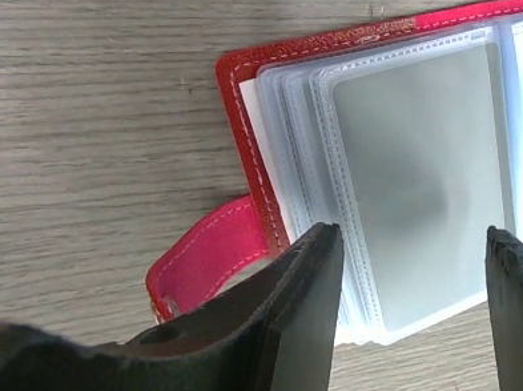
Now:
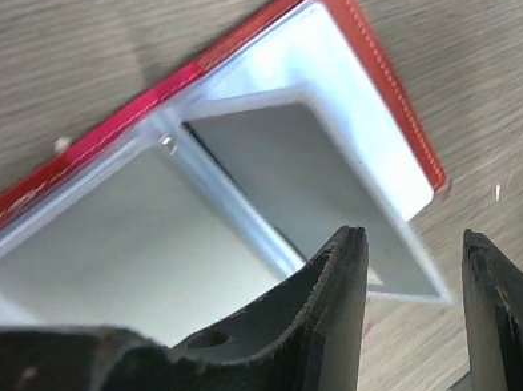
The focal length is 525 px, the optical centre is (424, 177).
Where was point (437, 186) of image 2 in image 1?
out of view
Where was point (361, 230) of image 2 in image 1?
on the gripper
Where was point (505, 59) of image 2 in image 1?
out of view
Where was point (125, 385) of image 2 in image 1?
on the gripper
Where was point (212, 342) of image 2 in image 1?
on the gripper
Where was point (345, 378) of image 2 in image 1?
on the gripper
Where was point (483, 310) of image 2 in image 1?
on the gripper
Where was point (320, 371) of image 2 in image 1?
on the gripper
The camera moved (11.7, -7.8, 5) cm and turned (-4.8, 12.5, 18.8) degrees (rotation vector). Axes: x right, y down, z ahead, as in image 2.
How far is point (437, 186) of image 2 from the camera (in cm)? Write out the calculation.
Same point in image 1: out of view, so can't triangulate
Depth: about 23.5 cm
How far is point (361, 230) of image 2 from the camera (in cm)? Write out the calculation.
Same point in image 1: it moves with the camera, so can't triangulate
Depth: about 13.7 cm
